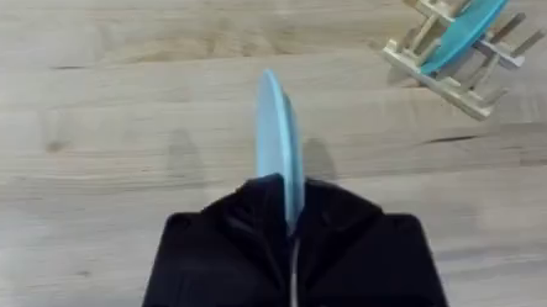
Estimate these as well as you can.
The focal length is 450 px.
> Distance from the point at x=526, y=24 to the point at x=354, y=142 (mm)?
233 millimeters
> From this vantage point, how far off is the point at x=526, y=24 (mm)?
483 millimeters
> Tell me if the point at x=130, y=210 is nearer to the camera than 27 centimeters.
no
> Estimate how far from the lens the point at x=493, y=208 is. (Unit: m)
0.447 meters
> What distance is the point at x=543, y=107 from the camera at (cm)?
46.6 centimeters
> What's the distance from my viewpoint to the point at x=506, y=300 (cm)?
43.0 centimeters
